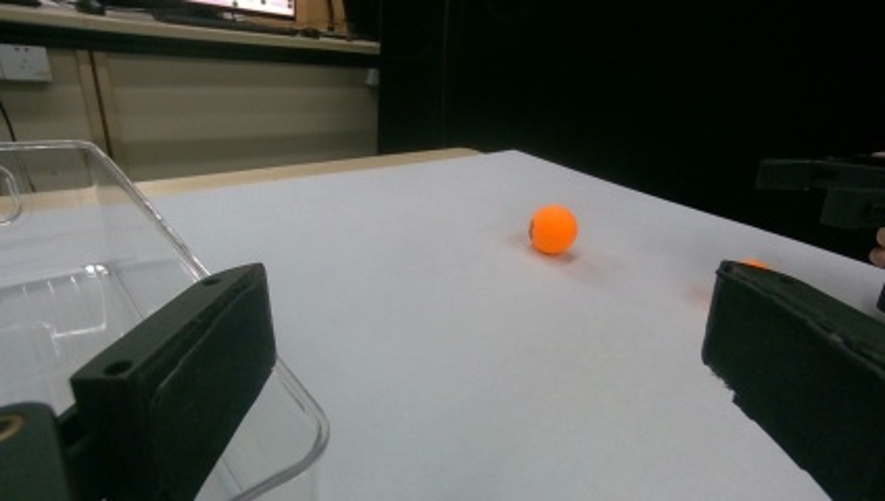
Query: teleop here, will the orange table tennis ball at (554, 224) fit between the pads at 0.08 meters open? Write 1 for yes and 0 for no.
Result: 1
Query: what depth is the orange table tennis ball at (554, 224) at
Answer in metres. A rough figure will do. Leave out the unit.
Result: 0.36
